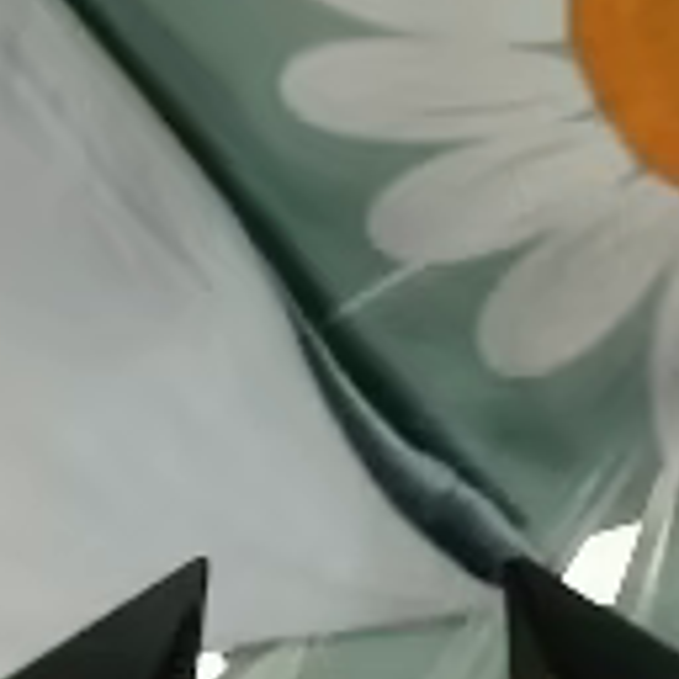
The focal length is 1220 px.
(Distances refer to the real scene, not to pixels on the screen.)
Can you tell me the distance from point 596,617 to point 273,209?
80 millimetres

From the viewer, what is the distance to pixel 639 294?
0.547 ft

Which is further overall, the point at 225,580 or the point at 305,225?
the point at 225,580

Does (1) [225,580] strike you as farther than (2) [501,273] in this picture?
Yes

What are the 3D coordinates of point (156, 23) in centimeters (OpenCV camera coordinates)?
(-2.7, -4.7, 18.3)

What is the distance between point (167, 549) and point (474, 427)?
105 mm

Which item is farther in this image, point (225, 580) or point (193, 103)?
point (225, 580)

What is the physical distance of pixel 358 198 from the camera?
0.18 m

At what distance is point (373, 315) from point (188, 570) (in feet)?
0.17

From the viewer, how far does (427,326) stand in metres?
0.19

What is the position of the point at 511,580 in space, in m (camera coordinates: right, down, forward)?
(0.027, 0.038, 0.189)

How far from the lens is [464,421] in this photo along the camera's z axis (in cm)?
20.2

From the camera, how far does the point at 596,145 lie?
156 millimetres

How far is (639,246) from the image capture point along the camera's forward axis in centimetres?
16.2

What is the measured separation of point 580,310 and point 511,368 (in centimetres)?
1.9

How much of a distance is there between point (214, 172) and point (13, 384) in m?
0.10

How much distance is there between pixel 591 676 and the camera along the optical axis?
0.496 ft

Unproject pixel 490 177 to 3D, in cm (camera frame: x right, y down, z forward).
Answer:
(2.1, -2.2, 16.8)

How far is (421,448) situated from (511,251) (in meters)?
0.05

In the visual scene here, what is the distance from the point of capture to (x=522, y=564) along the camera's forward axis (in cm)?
19.0

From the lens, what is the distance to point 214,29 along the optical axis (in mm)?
178
